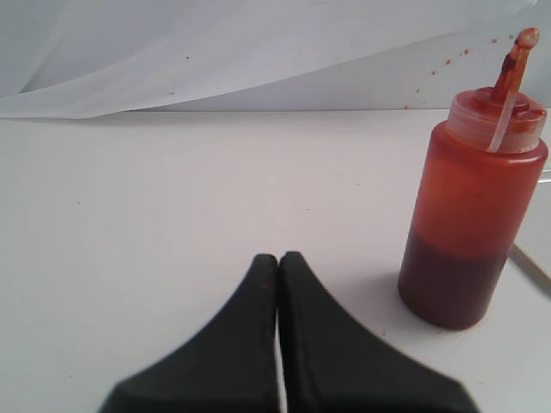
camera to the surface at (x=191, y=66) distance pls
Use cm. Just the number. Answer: 63.0
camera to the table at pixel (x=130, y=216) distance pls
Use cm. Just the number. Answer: 45.2
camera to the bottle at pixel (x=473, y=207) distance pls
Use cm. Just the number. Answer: 27.0
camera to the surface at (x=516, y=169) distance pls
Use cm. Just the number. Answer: 25.0
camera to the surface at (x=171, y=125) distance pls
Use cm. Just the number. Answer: 65.2
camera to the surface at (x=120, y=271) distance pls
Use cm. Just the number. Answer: 38.1
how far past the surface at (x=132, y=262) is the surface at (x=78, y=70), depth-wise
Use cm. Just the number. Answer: 24.3
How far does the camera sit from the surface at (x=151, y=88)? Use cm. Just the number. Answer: 64.9
